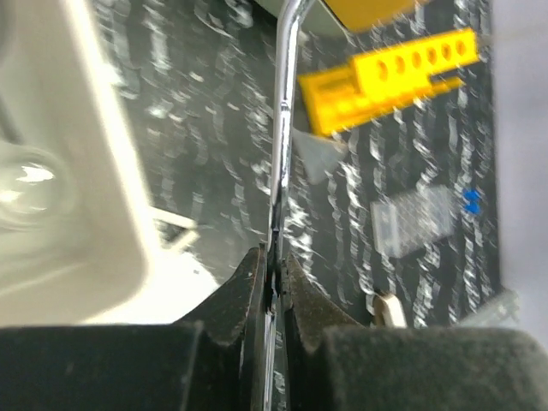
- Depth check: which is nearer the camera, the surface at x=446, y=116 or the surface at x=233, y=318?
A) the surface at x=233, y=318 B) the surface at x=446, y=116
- A
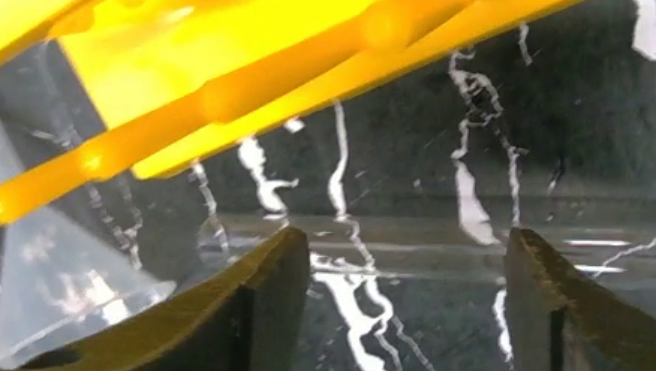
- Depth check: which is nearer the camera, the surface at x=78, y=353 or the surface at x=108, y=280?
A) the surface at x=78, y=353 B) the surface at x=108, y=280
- A
